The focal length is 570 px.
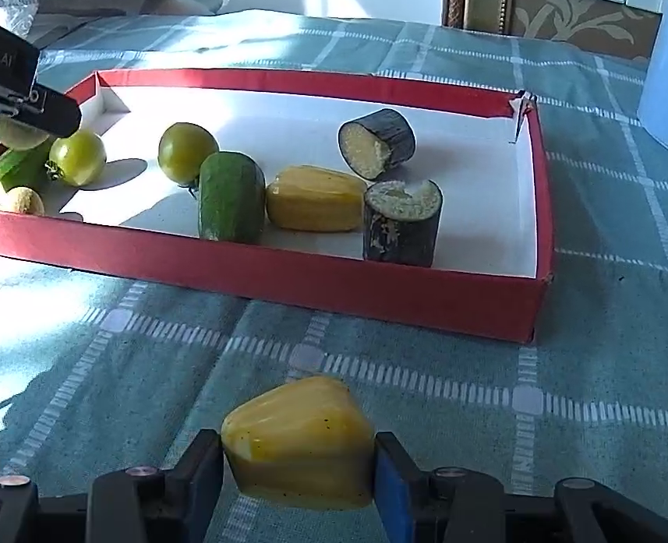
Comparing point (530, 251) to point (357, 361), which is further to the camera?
point (530, 251)

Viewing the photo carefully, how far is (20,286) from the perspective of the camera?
0.26 m

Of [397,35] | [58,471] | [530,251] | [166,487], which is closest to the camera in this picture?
[166,487]

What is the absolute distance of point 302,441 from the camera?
0.12m

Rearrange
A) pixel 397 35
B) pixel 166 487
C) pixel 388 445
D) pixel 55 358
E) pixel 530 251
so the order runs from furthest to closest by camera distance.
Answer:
pixel 397 35, pixel 530 251, pixel 55 358, pixel 388 445, pixel 166 487

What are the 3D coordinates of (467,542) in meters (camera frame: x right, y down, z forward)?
(0.018, 0.036, 0.071)

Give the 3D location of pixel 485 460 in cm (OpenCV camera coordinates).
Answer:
(5.5, 6.7, 19.6)

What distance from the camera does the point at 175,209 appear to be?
1.014 feet

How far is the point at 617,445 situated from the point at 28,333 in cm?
25.6

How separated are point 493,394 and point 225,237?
130 mm

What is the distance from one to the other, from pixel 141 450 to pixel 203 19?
54.8cm

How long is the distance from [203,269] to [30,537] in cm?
18.4

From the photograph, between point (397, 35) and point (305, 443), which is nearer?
point (305, 443)

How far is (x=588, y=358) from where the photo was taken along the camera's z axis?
0.767 ft

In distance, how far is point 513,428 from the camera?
0.678 feet

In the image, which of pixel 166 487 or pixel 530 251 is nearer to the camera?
pixel 166 487

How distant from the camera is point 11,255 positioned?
276 millimetres

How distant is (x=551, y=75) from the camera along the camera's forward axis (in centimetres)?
49.2

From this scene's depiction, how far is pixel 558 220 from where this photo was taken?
12.34 inches

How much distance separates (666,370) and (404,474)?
185mm

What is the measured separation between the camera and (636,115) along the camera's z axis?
17.49 inches

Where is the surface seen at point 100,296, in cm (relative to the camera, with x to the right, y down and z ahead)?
(-11.0, 1.1, 26.0)

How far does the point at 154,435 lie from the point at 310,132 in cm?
23.4
